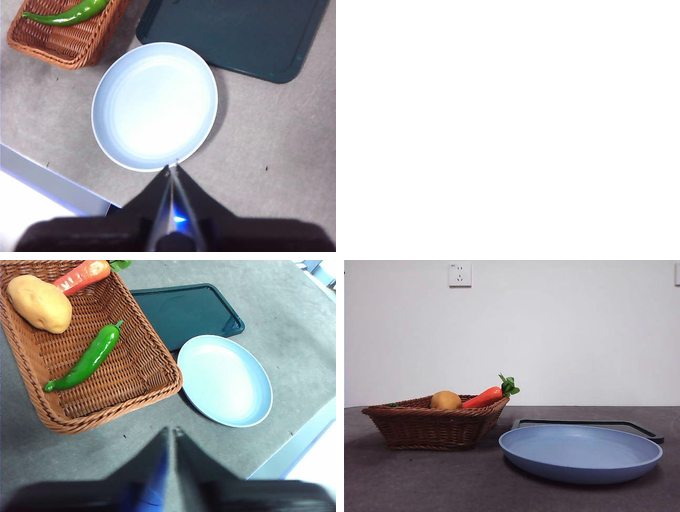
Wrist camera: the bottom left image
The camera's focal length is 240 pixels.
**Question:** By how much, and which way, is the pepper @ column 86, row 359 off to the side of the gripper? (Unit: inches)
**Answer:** Looks like 4.9 in left.

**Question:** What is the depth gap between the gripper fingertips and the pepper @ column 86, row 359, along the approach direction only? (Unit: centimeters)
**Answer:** It's 23.1 cm.

